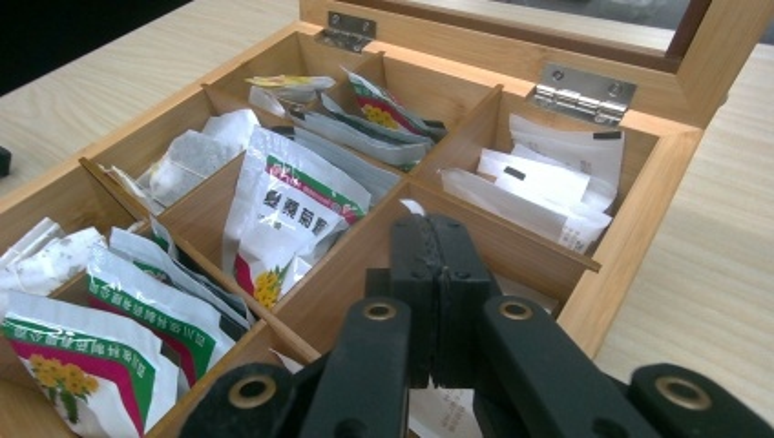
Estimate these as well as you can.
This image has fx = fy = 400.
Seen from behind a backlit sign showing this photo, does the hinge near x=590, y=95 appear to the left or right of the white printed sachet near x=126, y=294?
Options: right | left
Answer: left
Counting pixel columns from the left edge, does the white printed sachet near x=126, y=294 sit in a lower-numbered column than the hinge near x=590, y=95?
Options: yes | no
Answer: yes
